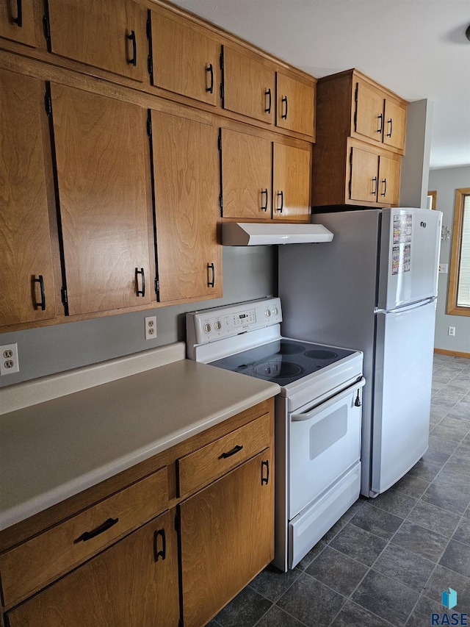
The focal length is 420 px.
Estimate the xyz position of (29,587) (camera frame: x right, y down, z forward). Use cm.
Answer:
(-51, 68, 105)

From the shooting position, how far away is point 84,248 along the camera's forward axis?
4.84 ft

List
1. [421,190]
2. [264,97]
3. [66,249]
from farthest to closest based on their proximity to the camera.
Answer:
[421,190] > [264,97] > [66,249]

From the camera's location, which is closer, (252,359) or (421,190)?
(252,359)

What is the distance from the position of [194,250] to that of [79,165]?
613 millimetres

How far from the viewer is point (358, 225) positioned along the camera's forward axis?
2.33m

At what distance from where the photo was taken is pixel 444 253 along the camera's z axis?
5.44m

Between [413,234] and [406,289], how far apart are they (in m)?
0.32

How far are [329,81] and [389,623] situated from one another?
265 cm

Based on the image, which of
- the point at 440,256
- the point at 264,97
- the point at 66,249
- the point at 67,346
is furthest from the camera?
the point at 440,256

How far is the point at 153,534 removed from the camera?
1343mm

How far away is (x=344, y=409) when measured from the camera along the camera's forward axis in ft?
7.20

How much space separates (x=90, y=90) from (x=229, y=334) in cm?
133

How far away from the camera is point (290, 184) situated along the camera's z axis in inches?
93.6

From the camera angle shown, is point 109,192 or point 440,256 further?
point 440,256

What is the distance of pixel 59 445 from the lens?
1288 mm

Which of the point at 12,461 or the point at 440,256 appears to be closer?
the point at 12,461

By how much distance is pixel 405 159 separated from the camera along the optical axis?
9.63 ft

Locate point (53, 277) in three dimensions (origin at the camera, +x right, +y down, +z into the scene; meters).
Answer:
(-0.61, -0.12, 1.40)

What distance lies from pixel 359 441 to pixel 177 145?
1.84 metres

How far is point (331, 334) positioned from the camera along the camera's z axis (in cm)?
252

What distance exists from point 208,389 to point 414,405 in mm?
1608

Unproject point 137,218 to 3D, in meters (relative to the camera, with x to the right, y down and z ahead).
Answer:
(-0.38, -0.37, 1.63)
